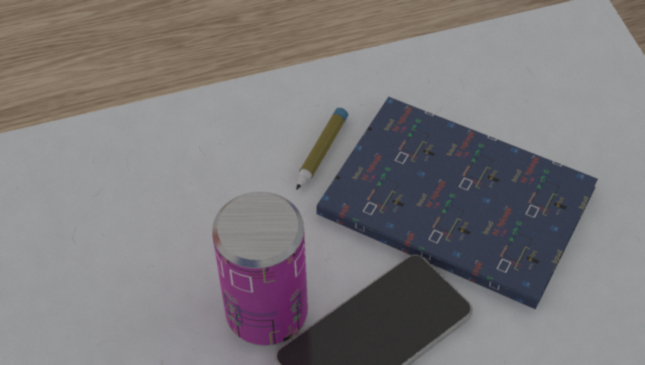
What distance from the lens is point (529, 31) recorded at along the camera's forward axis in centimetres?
109.2

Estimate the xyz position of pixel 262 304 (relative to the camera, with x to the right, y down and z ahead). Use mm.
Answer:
(-44, 90, 840)

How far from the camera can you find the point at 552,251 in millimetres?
928

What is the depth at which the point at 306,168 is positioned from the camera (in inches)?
38.66

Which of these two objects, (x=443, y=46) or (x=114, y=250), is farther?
(x=443, y=46)

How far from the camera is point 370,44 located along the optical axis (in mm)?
2164

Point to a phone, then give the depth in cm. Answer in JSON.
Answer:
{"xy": [383, 321], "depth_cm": 89.7}

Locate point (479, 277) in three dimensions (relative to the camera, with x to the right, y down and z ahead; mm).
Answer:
(126, 77, 917)

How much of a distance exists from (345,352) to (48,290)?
24.9 centimetres

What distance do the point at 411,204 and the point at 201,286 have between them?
187 mm

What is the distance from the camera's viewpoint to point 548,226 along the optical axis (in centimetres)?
94.3

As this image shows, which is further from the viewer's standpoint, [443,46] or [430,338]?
[443,46]

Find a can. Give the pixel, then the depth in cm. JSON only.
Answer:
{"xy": [262, 267], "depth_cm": 79.9}

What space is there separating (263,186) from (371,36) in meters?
1.231

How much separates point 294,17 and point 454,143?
1258 mm

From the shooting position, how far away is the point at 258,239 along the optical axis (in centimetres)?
80.9

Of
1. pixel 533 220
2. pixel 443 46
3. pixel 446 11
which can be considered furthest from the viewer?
pixel 446 11

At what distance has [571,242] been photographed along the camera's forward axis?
3.113ft

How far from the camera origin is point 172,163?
1.004 metres
